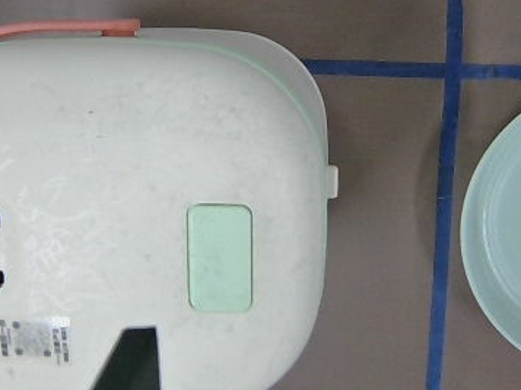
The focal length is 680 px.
### I'm curious how wide the button at (218, 228) is.
Roughly 0.025 m

### Longest side of the button at (218, 228) — how long?
Roughly 0.045 m

### Estimate depth: the button at (218, 228).
Roughly 0.268 m

